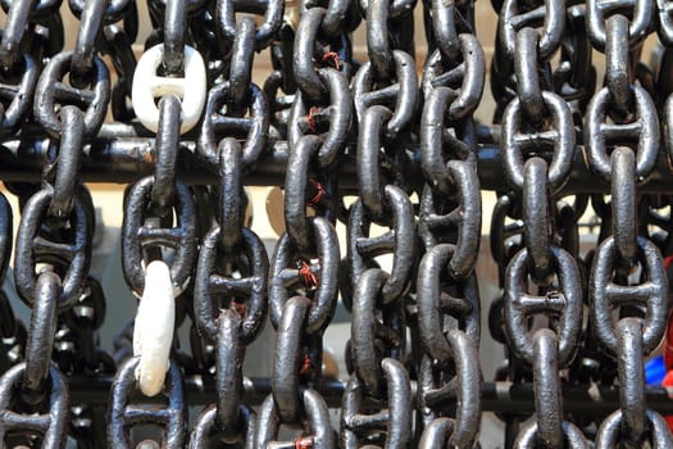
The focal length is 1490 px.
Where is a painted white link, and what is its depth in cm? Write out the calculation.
Position in the image: (154, 329)
Edge pixels: (149, 395), (159, 261)
Apparent size = √((159 − 149)² + (395 − 261)²) = 134 px
Actual size ≈ 15.5 cm
Depth = focal length × actual size ÷ apparent size = 1490 × 15.5 ÷ 134 = 172.4 cm
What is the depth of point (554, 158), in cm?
172.8
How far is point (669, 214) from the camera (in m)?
2.252
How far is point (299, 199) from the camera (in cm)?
169.3
